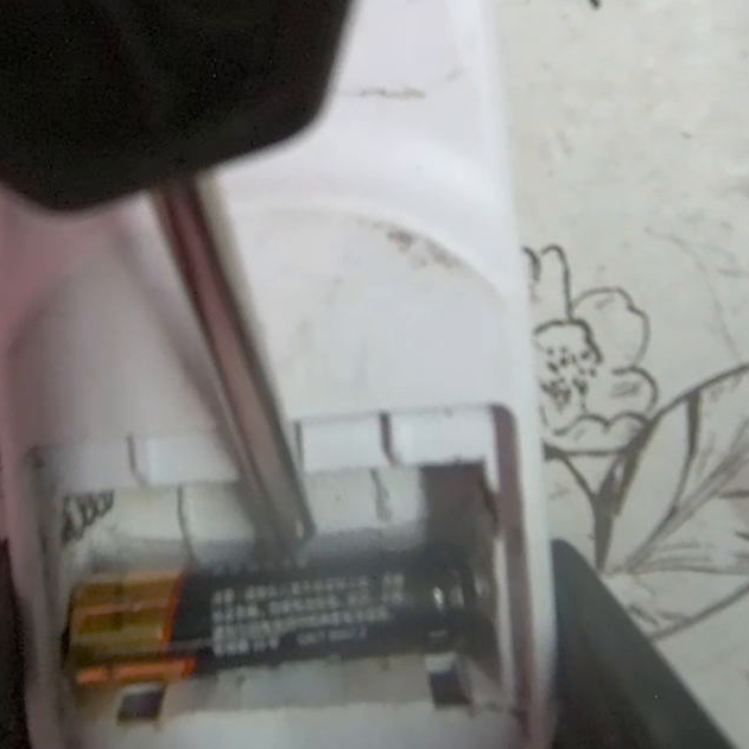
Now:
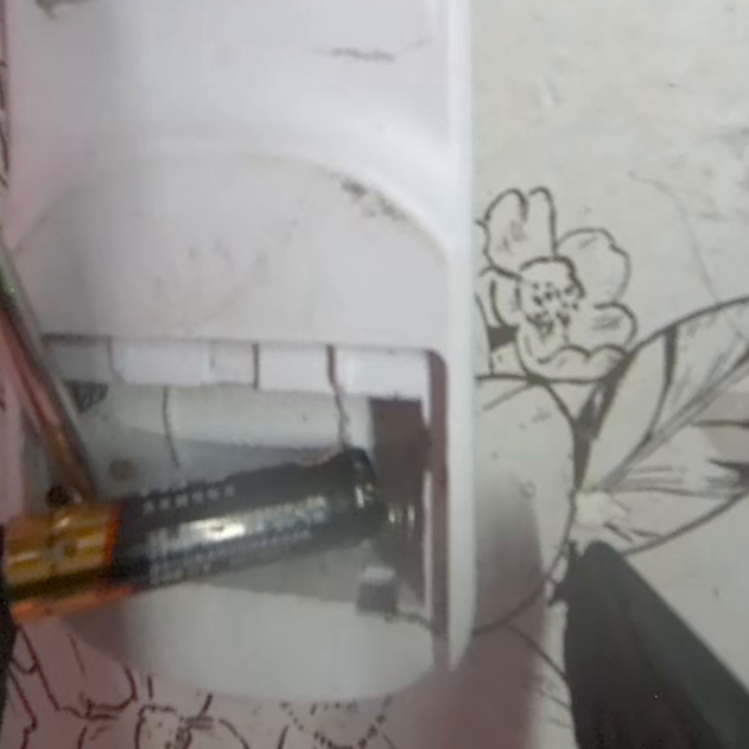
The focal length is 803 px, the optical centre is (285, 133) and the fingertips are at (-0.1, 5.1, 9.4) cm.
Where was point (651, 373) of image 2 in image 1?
[673, 442]
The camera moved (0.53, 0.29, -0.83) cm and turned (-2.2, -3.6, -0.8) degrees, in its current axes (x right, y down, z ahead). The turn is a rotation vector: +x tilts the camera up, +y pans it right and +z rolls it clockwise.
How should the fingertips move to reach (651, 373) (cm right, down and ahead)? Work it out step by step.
In image 1: (673, 442)
Lens distortion: small
Without the rotation = (673, 442) rotated by (2.2, 3.6, 0.8) degrees = (727, 422)
Shift in x = 727 - 651 = 76 px
Pixels from centre = 727 - 285 = 442 px
Depth = (focal length × move right - pixels from centre × move ahead) / shift = (803 × 0.53 - 442 × (-0.83)) / 76 = (425.59 - (-366.86)) / 76 = 792.45 / 76 = 10.4 cm
Right of the camera ≈ 4.8 cm
Down from the camera ≈ 2.9 cm
From the fingertips = (right, down, depth) - fingertips = (4.8, 2.9, 10.4) - (-0.1, 5.1, 9.4) = (4.9, -2.2, 1.0) cm
Would the fingertips close on that exact spot? no
